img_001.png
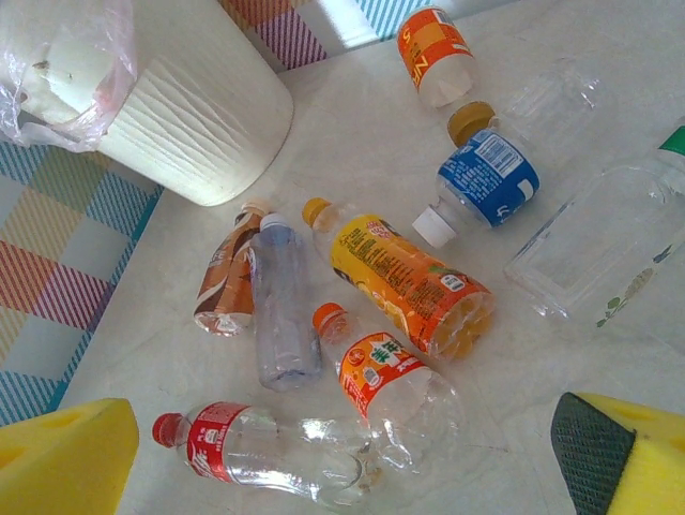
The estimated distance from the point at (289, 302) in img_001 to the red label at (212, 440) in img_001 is 5.1 in.
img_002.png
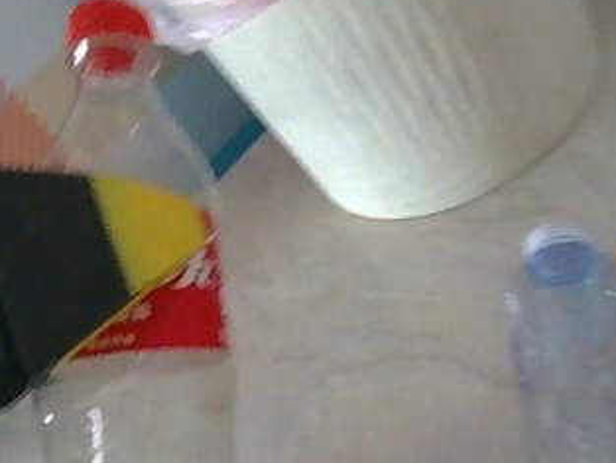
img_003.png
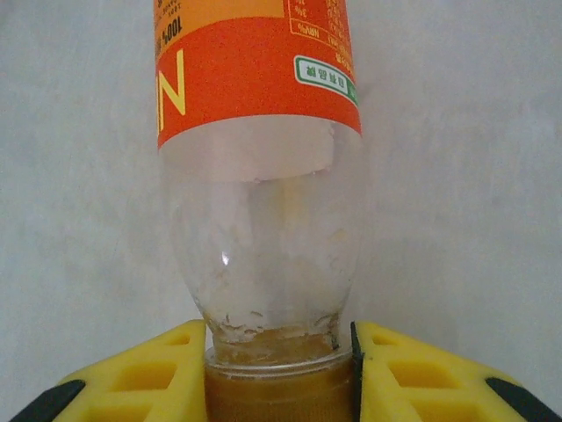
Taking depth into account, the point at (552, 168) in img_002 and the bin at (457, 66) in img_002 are 4.0 in apart.
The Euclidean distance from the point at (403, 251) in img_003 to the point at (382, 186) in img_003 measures 0.9 in.
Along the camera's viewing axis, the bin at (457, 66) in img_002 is 17.7 in out.
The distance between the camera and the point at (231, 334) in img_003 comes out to 3.0 in.
